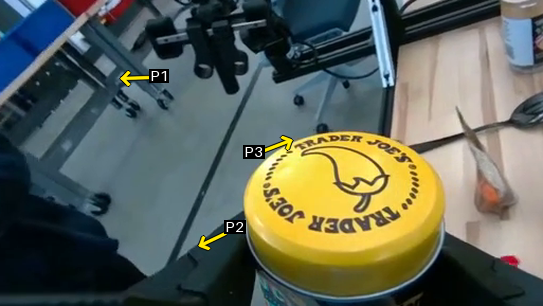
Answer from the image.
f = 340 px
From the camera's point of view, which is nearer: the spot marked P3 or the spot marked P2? Should be the spot marked P2.
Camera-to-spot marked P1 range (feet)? Estimated at 11.2 feet.
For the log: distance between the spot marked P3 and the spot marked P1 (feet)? Around 7.1 feet, point to point.
